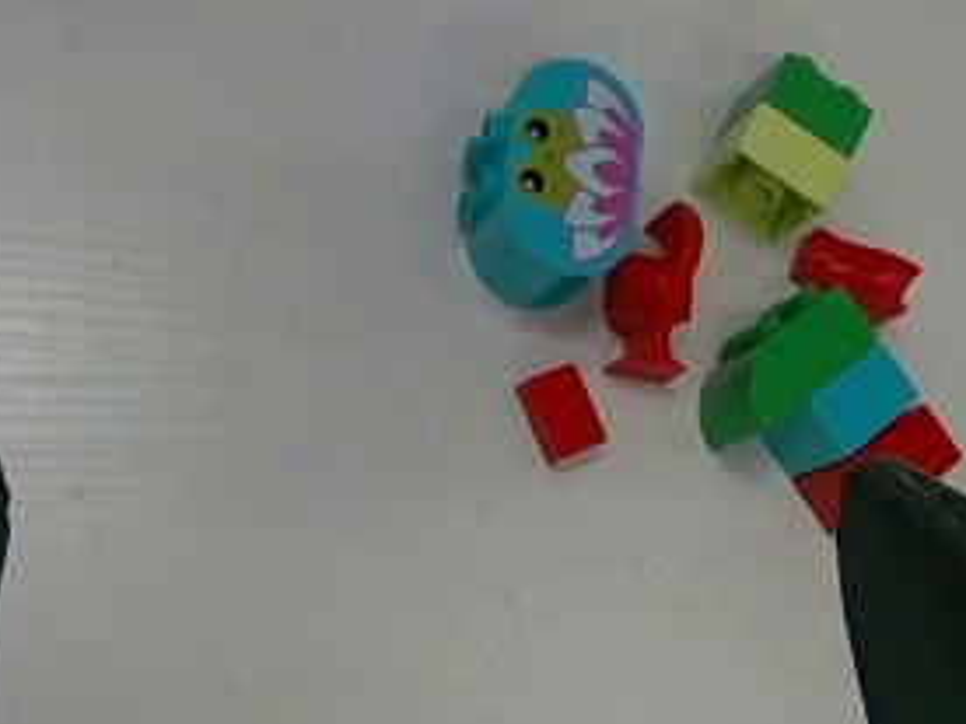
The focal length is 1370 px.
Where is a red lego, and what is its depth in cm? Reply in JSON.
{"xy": [652, 288], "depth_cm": 37.1}
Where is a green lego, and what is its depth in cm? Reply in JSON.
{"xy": [768, 372], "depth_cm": 36.2}
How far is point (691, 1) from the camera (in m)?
0.428
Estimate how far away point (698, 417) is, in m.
0.387
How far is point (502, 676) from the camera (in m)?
0.350
